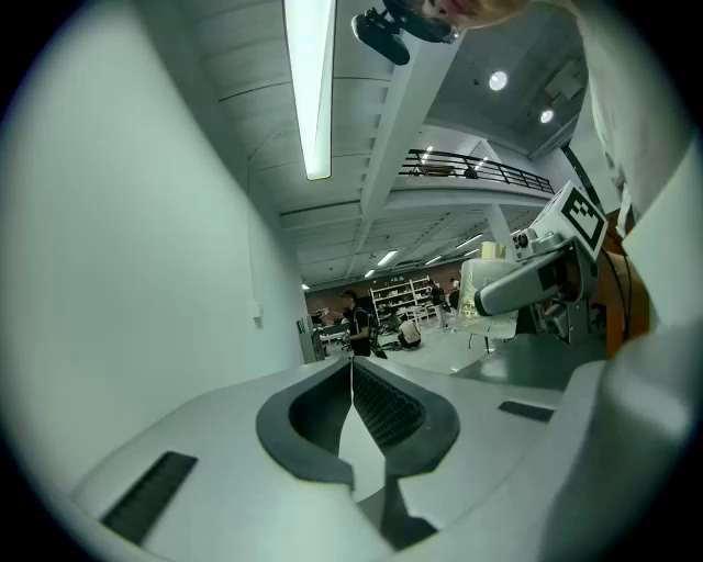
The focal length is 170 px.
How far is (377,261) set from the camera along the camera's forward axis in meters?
4.098

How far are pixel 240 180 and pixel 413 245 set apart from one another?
3.736m

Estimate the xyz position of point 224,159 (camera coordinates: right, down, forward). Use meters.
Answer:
(-0.766, -0.720, 0.701)

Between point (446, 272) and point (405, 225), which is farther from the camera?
point (446, 272)

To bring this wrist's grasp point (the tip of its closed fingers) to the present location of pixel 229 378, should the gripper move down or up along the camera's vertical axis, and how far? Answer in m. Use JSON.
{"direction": "down", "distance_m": 0.361}

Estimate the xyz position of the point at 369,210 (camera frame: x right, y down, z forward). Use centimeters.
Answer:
(20.5, -92.4, 205.9)

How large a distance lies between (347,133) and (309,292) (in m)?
4.001

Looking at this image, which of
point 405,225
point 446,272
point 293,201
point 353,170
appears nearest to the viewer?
point 353,170

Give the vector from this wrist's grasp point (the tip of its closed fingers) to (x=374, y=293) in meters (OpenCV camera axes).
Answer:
(0.564, 0.315, 4.558)

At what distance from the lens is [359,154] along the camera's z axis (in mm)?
1358

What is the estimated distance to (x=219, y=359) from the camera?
520 mm

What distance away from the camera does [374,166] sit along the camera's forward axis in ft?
4.764

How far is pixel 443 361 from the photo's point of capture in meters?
2.619

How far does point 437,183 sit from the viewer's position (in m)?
2.123

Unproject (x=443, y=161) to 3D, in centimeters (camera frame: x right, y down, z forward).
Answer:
(173.7, -232.0, 258.6)

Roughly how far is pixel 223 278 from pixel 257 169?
114.6cm

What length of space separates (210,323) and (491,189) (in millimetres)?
4055

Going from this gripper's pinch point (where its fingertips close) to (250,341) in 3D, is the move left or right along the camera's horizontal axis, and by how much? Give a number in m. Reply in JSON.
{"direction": "left", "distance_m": 0.587}

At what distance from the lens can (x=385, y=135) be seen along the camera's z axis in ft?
3.596

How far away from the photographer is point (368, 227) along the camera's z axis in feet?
8.794

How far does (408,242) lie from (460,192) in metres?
1.696

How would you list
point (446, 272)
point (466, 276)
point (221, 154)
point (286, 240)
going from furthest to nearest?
point (446, 272), point (286, 240), point (221, 154), point (466, 276)

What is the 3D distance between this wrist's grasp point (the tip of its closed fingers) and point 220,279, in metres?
0.830

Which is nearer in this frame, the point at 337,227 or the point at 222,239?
the point at 222,239

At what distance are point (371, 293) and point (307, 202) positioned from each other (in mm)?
3187

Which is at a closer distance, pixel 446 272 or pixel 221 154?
pixel 221 154

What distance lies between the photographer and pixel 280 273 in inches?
65.08
